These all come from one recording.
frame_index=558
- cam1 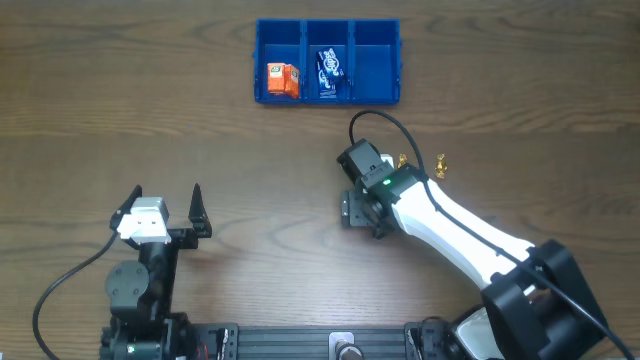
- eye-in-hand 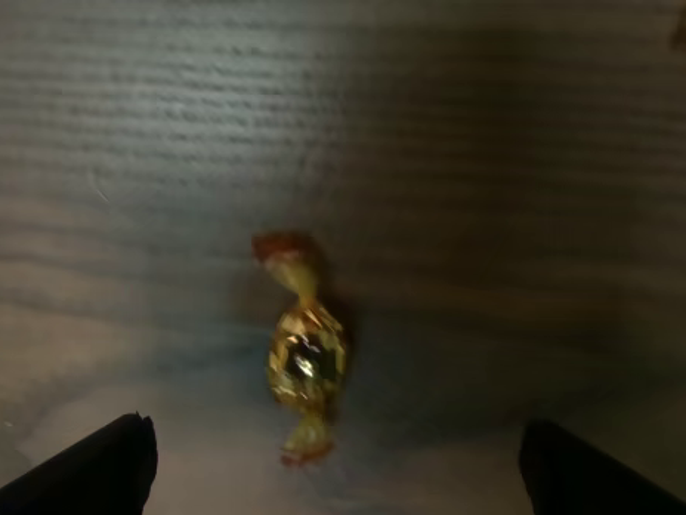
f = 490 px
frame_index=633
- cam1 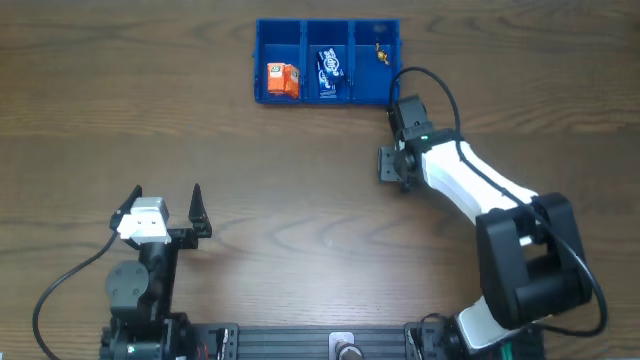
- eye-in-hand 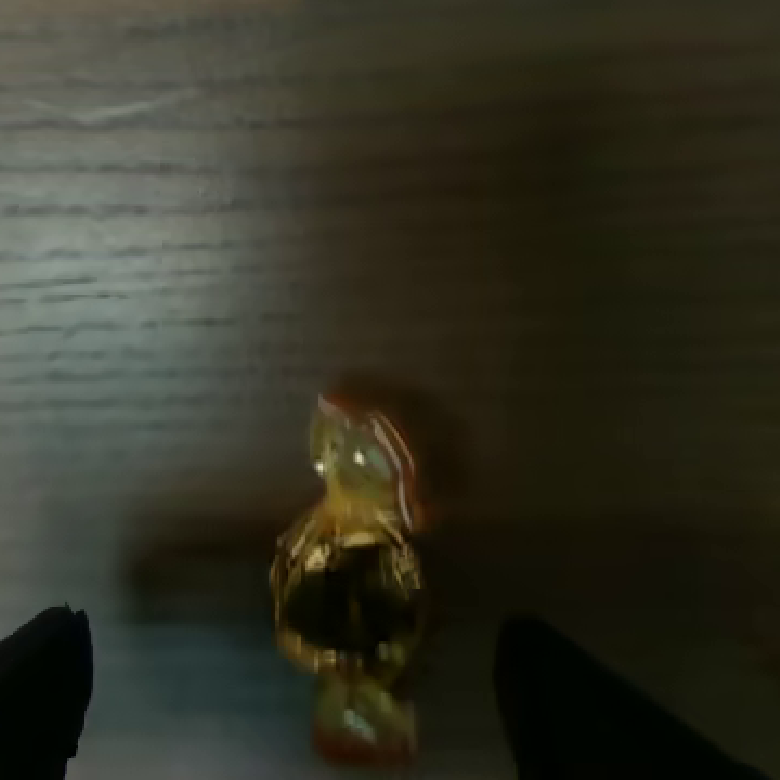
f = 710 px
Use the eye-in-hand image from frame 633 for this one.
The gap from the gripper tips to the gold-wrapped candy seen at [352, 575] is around 0.4 inches.
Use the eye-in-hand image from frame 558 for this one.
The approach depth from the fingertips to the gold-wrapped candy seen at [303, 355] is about 0.7 inches.
